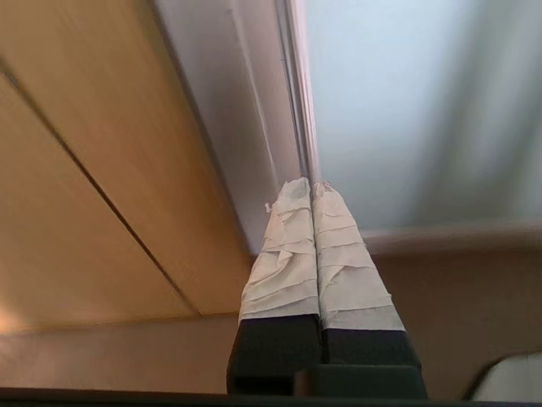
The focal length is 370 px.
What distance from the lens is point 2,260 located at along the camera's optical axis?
2.067 ft

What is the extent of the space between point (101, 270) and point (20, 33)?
423 millimetres

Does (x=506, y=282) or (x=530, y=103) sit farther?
(x=506, y=282)

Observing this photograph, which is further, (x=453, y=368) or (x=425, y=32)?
(x=453, y=368)

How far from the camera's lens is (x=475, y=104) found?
0.581 m

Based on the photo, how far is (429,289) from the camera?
812 millimetres

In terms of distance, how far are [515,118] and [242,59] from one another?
1.490ft

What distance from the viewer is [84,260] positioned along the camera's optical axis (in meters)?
0.629

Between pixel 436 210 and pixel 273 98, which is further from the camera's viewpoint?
pixel 436 210

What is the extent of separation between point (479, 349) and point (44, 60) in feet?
2.752

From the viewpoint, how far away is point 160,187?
50.0cm

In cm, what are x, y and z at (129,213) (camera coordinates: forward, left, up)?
(54.0, 20.8, -1.6)

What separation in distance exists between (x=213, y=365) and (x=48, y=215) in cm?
45.3

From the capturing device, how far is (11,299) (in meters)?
0.742

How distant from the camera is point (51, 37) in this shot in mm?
347

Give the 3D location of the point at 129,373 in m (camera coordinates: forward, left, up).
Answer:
(0.793, 0.308, -0.370)

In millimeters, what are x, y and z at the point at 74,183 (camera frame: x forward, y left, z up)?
(489, 262, 27)

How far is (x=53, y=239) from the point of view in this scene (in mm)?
585

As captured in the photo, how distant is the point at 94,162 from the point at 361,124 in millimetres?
412

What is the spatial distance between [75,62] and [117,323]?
2.141 feet

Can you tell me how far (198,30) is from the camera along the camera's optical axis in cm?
45.8
